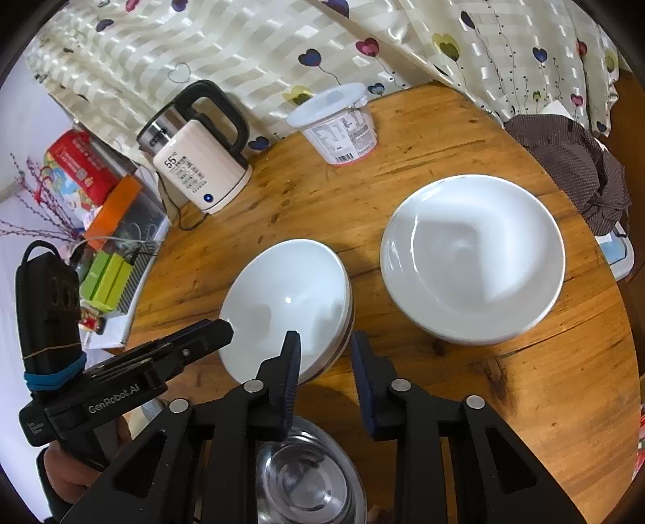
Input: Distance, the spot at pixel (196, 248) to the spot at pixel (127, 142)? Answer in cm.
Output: As the crow flies, the spot at pixel (196, 248) to the spot at pixel (127, 142) is 38.3 cm.
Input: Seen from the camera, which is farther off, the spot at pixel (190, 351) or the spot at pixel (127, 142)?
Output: Looking at the spot at pixel (190, 351) and the spot at pixel (127, 142), the one further back is the spot at pixel (127, 142).
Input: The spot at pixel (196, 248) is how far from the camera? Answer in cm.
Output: From the lens, the spot at pixel (196, 248) is about 42.4 cm away.
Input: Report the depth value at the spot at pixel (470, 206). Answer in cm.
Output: The picture puts the spot at pixel (470, 206) at a depth of 14.0 cm.
